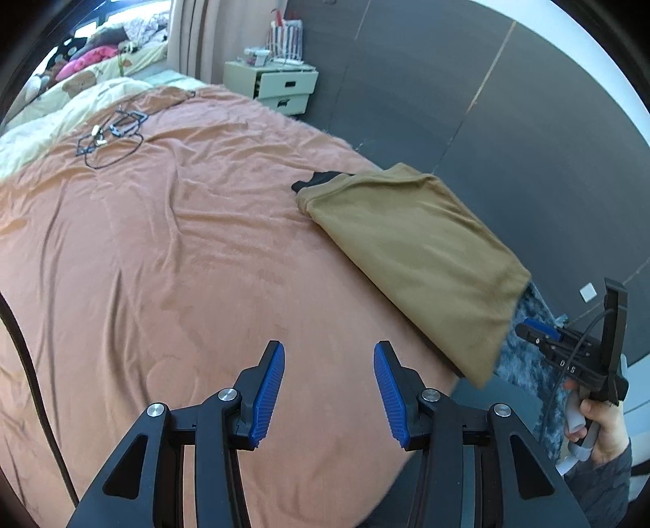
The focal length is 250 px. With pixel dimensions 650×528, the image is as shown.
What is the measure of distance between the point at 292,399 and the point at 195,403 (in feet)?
0.307

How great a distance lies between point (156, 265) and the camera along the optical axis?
0.247 metres

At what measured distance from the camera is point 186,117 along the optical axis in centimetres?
44.5

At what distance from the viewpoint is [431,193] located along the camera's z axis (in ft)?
1.305

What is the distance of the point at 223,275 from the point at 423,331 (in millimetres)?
235

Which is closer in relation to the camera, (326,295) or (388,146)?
(326,295)

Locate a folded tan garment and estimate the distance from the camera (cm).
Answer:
(414, 252), 31.0 cm

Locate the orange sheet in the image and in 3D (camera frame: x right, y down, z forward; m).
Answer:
[162,243], at (-0.207, -0.047, 0.265)

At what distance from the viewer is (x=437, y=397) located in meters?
0.073

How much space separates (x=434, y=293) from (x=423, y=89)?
1142 millimetres

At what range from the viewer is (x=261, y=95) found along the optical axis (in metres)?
1.002

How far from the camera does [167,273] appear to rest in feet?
0.807

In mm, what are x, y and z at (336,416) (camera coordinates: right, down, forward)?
(11, 132, 216)

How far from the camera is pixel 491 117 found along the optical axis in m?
0.736

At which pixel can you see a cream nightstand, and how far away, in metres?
[280, 85], 1.022 metres

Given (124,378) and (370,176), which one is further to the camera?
(370,176)

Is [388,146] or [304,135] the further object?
[388,146]

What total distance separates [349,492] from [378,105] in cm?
146.1

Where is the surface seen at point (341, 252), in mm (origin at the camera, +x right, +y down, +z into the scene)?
(21, -37, 321)

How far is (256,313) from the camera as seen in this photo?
0.825 ft
